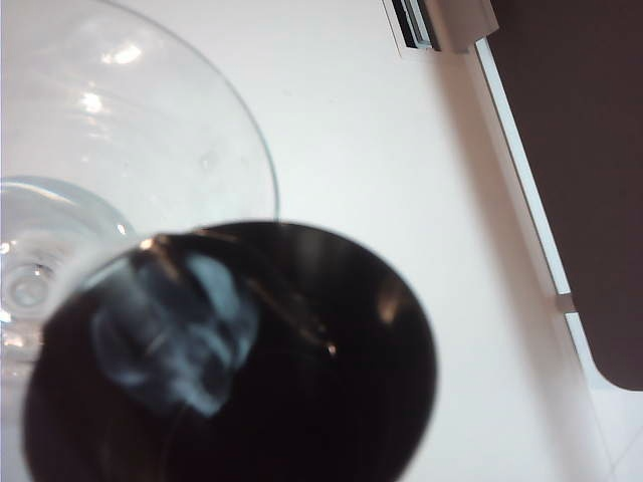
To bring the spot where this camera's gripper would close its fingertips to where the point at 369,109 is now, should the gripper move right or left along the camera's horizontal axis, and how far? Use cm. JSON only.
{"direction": "right", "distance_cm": 4.8}

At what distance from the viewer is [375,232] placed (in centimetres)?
39.4

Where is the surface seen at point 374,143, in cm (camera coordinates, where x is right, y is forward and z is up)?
(4.3, 42.1, 8.9)

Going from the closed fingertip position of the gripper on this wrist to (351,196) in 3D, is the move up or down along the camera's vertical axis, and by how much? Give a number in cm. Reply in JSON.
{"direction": "up", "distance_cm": 7.4}

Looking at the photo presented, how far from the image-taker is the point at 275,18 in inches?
15.09

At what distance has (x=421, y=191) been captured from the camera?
44.6cm

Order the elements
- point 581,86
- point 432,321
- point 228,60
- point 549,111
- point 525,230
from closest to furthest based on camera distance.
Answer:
1. point 228,60
2. point 432,321
3. point 581,86
4. point 549,111
5. point 525,230

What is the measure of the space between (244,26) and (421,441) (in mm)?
357

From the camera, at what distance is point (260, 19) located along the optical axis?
0.373m

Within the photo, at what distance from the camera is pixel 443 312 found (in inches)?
16.64

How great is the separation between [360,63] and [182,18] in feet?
0.567

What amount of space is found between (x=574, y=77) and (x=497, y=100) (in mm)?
108

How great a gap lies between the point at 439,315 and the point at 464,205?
0.132 m

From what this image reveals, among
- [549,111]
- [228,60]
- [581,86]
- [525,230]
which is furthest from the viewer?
[525,230]

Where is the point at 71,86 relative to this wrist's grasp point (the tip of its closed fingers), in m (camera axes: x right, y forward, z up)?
(-0.138, 0.168, 0.125)

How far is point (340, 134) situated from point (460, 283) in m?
0.188

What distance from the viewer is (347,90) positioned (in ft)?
1.363

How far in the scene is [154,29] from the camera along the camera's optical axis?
31.2 cm

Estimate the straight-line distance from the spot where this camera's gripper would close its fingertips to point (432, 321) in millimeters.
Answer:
333

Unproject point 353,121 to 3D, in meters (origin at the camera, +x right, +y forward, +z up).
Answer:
(0.023, 0.410, 0.107)

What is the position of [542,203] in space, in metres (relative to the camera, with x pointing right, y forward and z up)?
(0.253, 0.541, 0.043)

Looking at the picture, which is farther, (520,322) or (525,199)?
(525,199)

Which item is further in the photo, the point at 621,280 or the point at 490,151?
the point at 490,151

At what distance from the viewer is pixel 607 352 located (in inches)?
20.21

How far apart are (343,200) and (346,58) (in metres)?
0.143

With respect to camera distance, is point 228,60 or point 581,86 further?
point 581,86

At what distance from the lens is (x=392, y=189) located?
1.381ft
